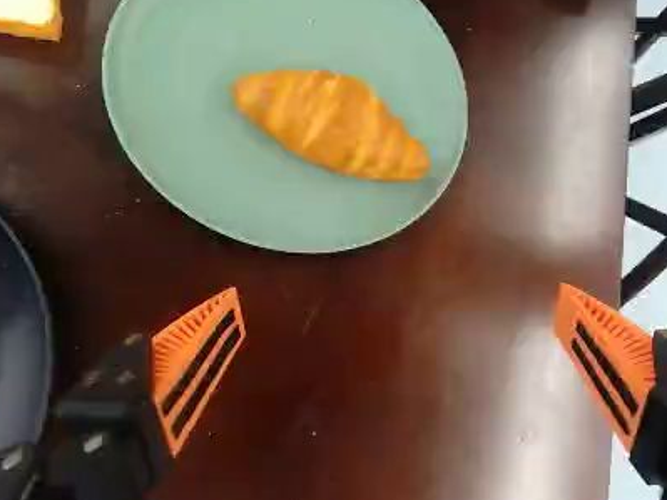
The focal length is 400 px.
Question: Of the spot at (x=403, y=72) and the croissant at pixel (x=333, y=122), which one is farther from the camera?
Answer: the spot at (x=403, y=72)

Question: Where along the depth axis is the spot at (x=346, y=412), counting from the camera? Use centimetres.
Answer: 27.2 cm

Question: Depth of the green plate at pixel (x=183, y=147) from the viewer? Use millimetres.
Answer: 273 mm

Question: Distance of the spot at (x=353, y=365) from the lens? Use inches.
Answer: 11.0 in

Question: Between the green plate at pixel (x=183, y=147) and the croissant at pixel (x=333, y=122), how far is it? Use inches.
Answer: 3.9 in

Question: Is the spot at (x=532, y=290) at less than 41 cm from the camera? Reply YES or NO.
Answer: YES

